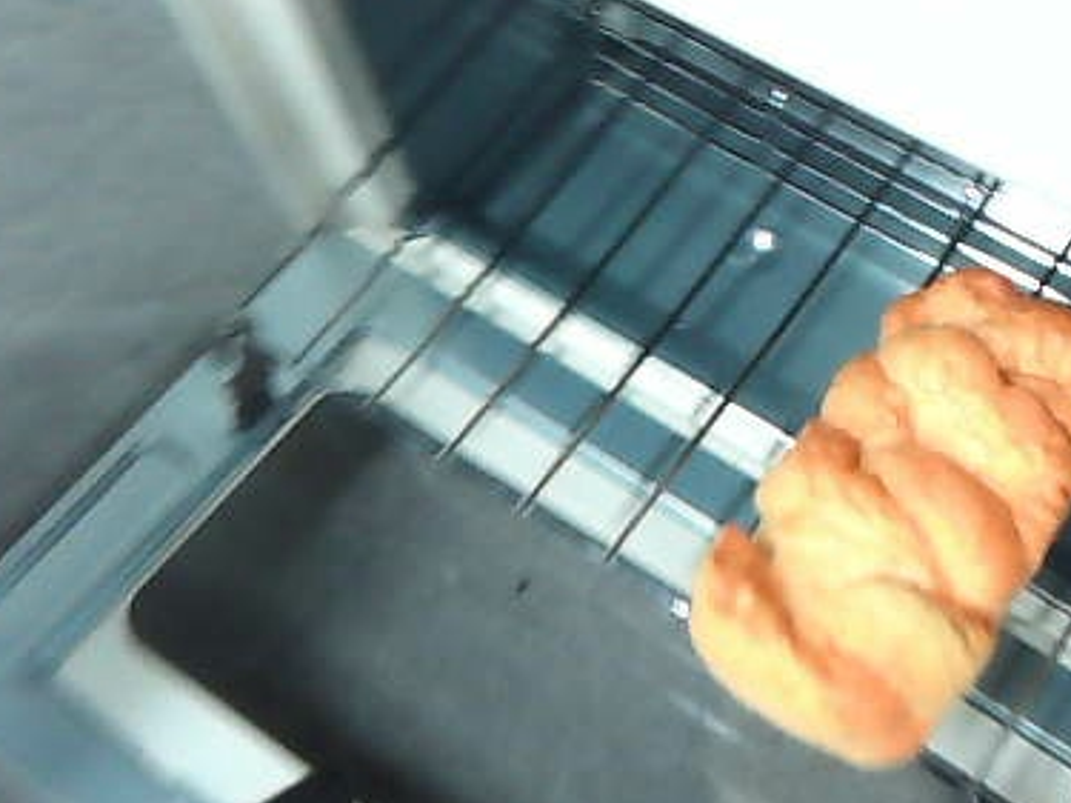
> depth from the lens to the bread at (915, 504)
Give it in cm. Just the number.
23.5
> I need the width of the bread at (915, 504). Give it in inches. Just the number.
2.0
